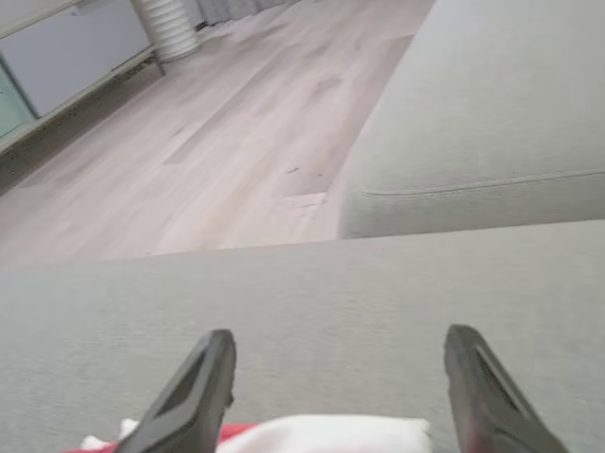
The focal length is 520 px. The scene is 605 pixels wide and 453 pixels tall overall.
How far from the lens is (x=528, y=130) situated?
0.500 meters

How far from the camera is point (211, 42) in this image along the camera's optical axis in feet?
11.343

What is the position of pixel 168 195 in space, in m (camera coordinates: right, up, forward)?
(-0.398, 0.087, 1.612)

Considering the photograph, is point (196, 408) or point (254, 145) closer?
point (196, 408)

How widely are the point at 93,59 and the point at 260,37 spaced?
3.054ft

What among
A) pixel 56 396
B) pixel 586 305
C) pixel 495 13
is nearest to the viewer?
pixel 586 305

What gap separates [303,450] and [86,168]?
209.6cm

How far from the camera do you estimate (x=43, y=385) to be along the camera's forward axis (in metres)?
0.355

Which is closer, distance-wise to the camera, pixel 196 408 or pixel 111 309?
pixel 196 408

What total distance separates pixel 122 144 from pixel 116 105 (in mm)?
723

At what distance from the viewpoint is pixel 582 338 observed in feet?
0.797

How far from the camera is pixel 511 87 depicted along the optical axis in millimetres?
568

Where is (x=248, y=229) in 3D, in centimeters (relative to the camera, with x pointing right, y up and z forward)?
(-13.1, -1.0, 128.4)

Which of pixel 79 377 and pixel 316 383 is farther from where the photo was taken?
pixel 79 377

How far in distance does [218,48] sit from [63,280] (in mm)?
2912

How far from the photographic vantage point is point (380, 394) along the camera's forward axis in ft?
0.818

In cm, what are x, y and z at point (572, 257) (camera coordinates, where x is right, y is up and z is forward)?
(16.1, -1.8, 30.3)

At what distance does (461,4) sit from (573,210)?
599 millimetres

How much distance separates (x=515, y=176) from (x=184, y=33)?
3142 mm

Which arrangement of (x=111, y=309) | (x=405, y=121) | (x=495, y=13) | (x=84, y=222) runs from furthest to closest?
(x=84, y=222) → (x=495, y=13) → (x=405, y=121) → (x=111, y=309)

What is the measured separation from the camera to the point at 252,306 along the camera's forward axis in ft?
1.175

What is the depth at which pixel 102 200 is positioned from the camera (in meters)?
1.755

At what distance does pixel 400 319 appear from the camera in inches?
11.64
